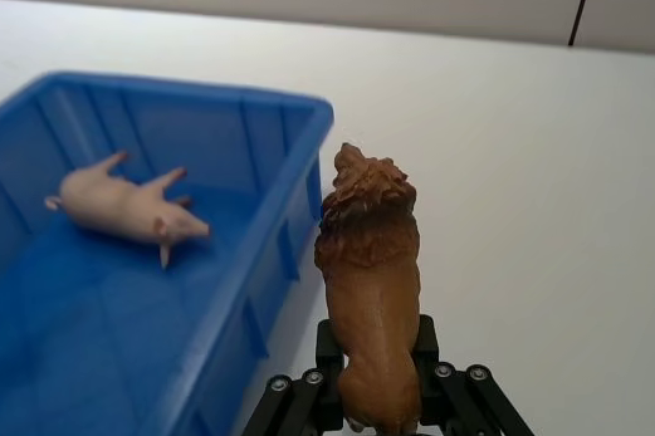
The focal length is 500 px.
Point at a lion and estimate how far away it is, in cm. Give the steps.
Pixel: (366, 244)
Endpoints: (325, 290), (419, 287)
Apparent size = √((419 − 325)² + (290 − 287)²) = 94 px
Physical size ≈ 3.0 cm
Depth = focal length × physical size / apparent size = 500 × 3.0 / 94 = 16.0 cm
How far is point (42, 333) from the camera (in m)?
0.240
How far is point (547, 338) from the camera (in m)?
0.242
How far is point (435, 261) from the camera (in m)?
0.279
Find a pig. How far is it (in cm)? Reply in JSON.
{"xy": [118, 204], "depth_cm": 26.9}
